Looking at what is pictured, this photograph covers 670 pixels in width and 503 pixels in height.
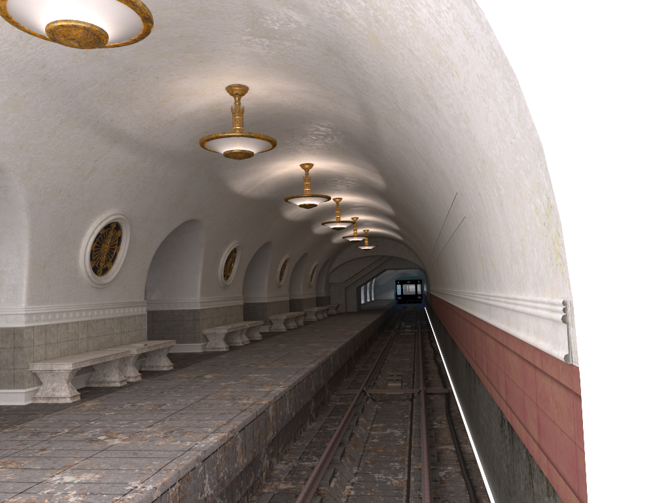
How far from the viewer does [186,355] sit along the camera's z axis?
40.9ft

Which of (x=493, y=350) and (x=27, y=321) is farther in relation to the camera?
(x=27, y=321)

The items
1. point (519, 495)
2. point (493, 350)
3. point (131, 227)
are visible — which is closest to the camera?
point (519, 495)

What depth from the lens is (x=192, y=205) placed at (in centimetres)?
1131

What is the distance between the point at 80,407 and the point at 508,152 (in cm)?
609

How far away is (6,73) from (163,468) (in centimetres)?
400

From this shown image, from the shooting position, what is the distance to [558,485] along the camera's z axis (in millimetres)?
2760

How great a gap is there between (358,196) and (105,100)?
10.4 m

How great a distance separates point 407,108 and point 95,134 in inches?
164

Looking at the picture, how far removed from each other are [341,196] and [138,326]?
803cm

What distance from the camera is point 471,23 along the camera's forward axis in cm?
266

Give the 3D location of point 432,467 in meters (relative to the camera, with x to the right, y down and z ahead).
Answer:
(1.26, 2.78, 7.47)

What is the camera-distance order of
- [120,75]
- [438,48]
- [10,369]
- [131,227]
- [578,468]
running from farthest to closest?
[131,227], [10,369], [120,75], [438,48], [578,468]

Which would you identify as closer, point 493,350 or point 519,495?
point 519,495

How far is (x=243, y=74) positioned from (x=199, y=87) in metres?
0.68

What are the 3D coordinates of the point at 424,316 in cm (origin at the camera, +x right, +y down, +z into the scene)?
(696, 508, 4525)

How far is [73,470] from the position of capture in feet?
14.5

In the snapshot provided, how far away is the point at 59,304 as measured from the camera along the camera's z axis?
26.6 feet

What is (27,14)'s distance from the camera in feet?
12.6

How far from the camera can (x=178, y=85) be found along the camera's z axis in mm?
7274

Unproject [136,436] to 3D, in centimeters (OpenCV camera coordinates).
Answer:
(-186, 173, 544)

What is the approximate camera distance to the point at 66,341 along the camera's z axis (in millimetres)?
8228
